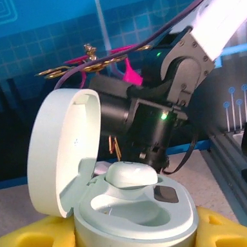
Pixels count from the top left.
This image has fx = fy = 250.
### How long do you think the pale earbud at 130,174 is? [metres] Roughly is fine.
That's around 0.02 metres.

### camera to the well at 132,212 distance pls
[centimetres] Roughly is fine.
The camera is 8 centimetres from the well at 132,212.

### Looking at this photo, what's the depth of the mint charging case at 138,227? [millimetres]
About 66 millimetres.

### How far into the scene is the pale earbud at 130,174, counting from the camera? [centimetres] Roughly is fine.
I'd estimate 9 centimetres.

